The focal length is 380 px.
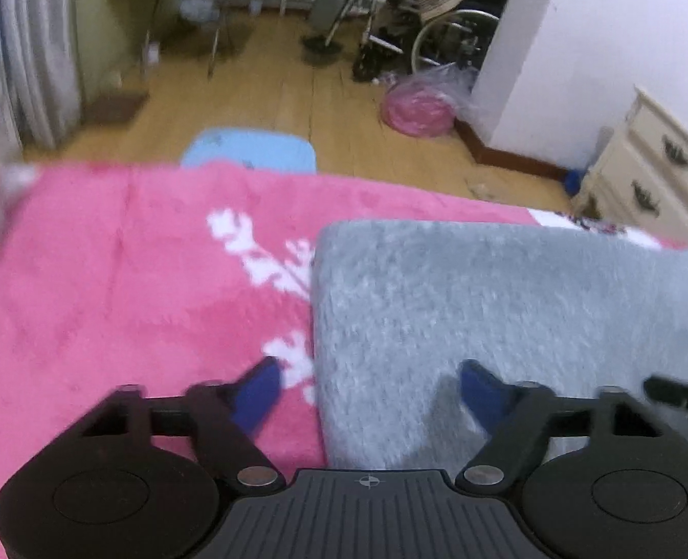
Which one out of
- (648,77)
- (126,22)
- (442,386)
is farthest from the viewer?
(126,22)

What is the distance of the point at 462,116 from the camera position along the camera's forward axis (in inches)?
49.44

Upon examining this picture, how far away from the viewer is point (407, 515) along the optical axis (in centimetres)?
5.1

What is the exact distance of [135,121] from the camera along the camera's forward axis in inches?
43.71

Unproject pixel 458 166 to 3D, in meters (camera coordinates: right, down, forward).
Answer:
(0.386, -0.386, 1.235)

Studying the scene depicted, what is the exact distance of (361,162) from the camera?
44.86 inches

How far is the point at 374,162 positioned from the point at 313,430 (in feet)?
3.584

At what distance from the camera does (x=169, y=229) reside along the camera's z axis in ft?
0.659

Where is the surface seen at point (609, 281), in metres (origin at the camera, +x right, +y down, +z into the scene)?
(0.170, 0.002, 0.204)

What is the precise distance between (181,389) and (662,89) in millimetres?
1649

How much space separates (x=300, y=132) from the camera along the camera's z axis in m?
1.193

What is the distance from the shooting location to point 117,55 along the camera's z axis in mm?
1208

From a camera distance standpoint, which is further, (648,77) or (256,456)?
(648,77)

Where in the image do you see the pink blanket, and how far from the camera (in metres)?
(113,296), 0.170 metres

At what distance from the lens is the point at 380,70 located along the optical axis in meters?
1.509

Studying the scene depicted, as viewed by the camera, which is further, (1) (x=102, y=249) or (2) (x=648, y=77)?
(2) (x=648, y=77)

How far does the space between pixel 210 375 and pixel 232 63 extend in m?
1.742

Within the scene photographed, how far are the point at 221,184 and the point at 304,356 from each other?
5.04 inches
